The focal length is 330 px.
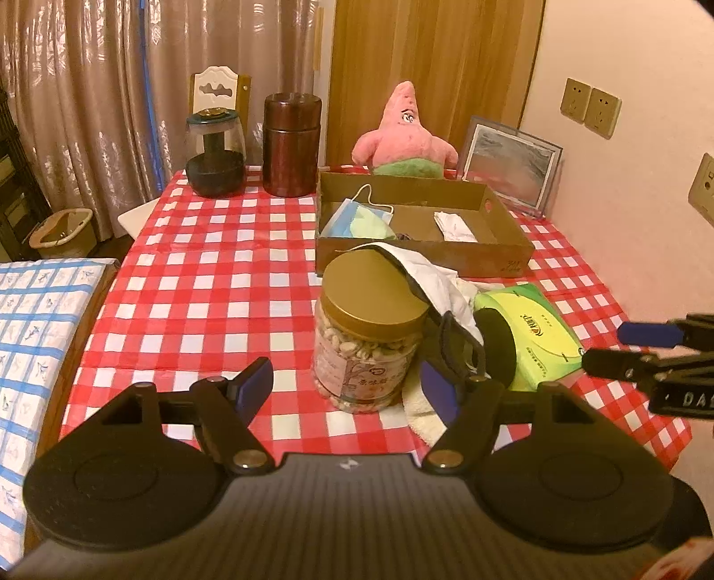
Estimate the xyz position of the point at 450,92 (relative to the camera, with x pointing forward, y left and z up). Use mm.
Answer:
(670, -242, 449)

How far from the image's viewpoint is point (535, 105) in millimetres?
660

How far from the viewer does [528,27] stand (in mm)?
544

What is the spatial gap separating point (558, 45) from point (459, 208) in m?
0.501

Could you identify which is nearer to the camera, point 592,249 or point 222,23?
point 592,249

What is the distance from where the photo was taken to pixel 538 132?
2.196ft

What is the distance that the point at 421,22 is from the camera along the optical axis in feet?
1.793

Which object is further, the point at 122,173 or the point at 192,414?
the point at 122,173

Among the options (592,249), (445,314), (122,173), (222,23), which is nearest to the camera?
(445,314)

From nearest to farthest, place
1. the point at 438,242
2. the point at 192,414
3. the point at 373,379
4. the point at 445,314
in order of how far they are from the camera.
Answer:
the point at 192,414
the point at 445,314
the point at 373,379
the point at 438,242

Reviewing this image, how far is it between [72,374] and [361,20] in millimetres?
1076

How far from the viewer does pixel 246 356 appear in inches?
14.22

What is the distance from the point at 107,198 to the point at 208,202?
1.468 m

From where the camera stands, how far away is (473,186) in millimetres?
616

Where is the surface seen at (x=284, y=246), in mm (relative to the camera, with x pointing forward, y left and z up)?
(518, 100, 56)

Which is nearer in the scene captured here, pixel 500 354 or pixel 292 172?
pixel 500 354

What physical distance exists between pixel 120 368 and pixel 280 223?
35.4 centimetres

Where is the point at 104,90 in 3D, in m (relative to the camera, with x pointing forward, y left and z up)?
(1.092, 1.195, 0.942)

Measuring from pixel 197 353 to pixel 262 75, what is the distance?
4.531 feet

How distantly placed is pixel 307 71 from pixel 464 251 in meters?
1.274

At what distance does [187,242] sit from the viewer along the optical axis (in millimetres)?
500

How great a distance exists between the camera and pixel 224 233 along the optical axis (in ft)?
1.734

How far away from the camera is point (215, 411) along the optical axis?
79 millimetres
